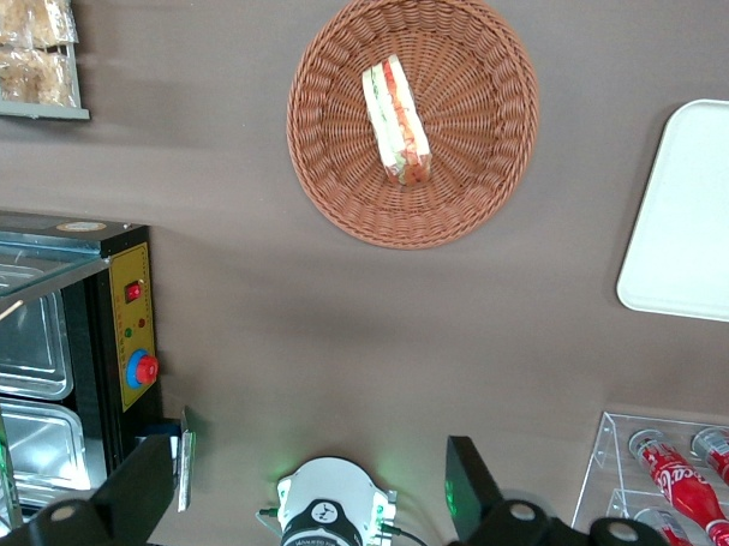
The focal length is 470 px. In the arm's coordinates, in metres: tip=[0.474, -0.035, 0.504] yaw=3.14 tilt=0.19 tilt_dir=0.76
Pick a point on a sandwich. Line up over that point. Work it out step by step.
Sandwich: pixel (395, 120)
Going straight down, the gripper lands at: (384, 230)
Error right in the picture ≈ 0.014 m
Error up in the picture ≈ 0.130 m
Picture right, in the arm's axes = (cos(yaw), sin(yaw)) = (cos(3.14), sin(3.14)) = (-1.000, 0.002)
Picture up, in the arm's axes = (-sin(yaw), cos(yaw)) = (-0.002, -1.000)
Move = error right * picture right + error up * picture up = 0.014 * (-1.000, 0.002) + 0.130 * (-0.002, -1.000) = (-0.014, -0.130) m
New position = tip + move = (0.474, -0.035) + (-0.014, -0.130) = (0.460, -0.165) m
Distance to move = sqrt((-0.014)^2 + (-0.130)^2) = 0.131 m
Lined up to begin with (within 0.02 m)? 0.131 >= 0.02, so no
